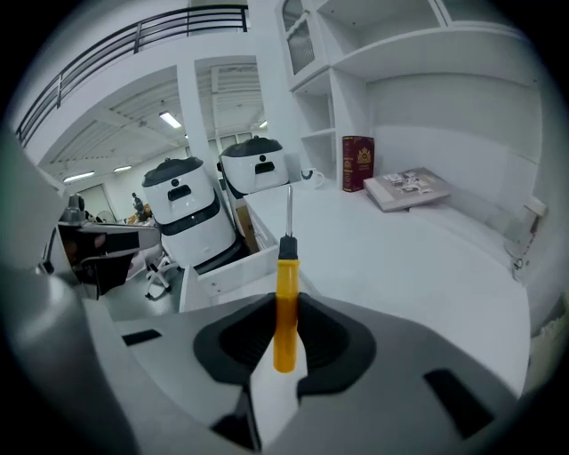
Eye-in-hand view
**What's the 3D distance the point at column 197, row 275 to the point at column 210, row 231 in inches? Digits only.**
33.2

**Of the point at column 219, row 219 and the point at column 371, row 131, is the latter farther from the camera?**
No.

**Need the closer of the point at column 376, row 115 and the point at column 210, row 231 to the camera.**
point at column 376, row 115

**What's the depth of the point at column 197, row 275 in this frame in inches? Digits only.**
12.1

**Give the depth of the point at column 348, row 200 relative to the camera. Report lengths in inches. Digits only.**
18.0

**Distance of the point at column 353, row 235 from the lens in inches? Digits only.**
11.2

